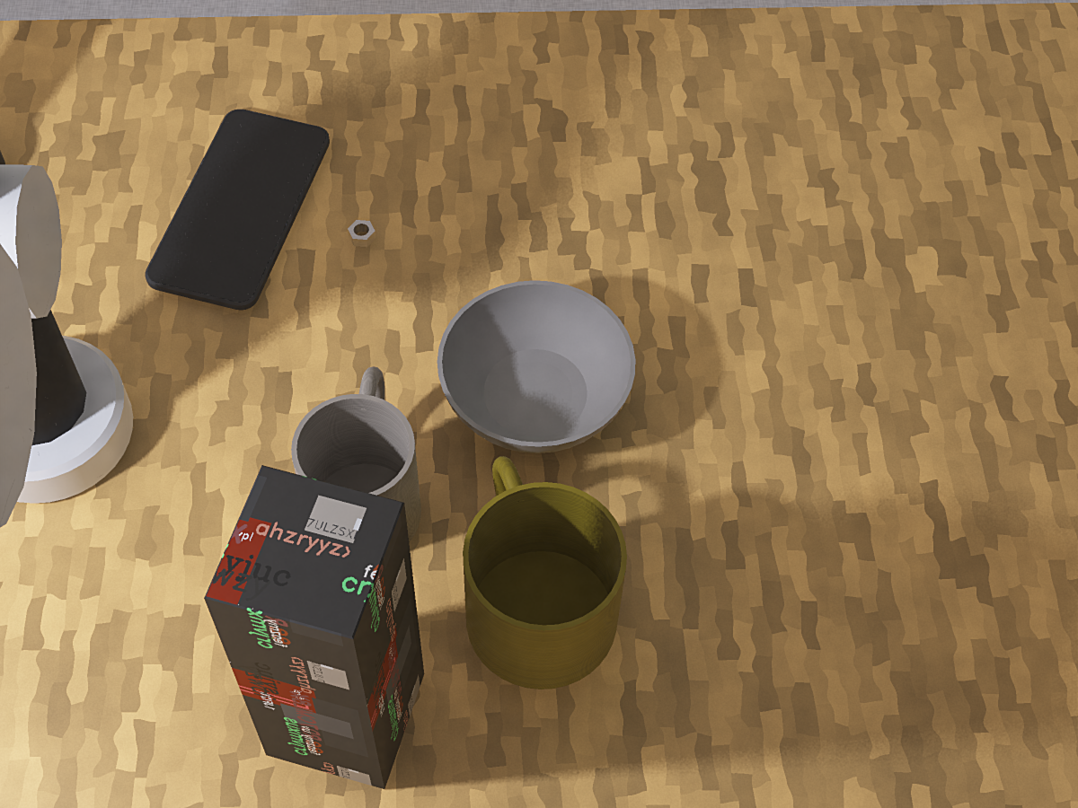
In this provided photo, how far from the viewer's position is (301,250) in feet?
3.421

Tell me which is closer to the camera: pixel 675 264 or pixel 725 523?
pixel 725 523

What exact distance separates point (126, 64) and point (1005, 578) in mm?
707

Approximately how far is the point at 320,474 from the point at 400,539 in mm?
228

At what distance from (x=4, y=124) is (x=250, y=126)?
0.175 m

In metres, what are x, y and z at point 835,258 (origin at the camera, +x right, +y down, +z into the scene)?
(0.200, -0.099, 1.048)

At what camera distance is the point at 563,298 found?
38.84 inches

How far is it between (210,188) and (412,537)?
300 millimetres

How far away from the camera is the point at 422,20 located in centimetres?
115.7

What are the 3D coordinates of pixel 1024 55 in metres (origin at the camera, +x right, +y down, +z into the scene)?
(0.360, -0.259, 1.150)

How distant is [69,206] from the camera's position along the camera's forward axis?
1.059m

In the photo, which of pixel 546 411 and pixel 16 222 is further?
pixel 546 411

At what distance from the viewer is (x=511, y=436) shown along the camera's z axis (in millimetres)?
960

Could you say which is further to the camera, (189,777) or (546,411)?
(546,411)

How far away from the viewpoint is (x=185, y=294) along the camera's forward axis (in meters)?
1.016

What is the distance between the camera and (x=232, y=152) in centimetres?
107.6

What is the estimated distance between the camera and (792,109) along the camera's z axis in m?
1.117
